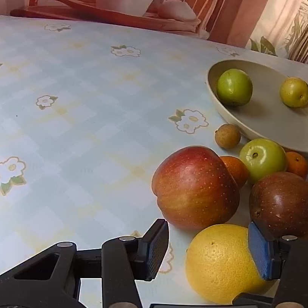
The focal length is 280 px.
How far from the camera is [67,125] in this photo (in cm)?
28.2

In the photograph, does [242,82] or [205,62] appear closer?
[242,82]

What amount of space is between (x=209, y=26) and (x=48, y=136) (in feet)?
1.653

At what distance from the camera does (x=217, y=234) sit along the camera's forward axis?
17.3 cm

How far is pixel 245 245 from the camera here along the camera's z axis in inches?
6.40

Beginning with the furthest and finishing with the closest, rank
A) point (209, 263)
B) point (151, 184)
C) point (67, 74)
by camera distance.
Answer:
point (67, 74), point (151, 184), point (209, 263)

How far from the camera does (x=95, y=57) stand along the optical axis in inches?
15.00

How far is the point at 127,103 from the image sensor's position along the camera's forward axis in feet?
1.061

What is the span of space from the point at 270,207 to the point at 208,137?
130 mm

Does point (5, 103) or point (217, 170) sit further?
point (5, 103)

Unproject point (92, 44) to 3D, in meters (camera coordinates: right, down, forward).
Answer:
(-0.099, -0.165, 0.406)

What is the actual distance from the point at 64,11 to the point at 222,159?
50.8 centimetres

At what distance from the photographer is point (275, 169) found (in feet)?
0.811

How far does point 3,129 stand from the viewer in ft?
0.852

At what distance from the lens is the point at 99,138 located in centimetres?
27.8

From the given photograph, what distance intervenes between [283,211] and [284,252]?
108 mm

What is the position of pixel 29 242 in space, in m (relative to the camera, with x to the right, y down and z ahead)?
(-0.097, 0.065, 0.193)

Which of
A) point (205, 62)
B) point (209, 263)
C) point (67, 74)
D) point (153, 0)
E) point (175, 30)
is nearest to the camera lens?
point (209, 263)

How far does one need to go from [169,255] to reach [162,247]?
94mm

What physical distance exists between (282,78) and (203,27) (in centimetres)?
28.3

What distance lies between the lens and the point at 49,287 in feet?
0.224

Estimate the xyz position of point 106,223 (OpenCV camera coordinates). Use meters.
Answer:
(-0.039, 0.054, 0.219)
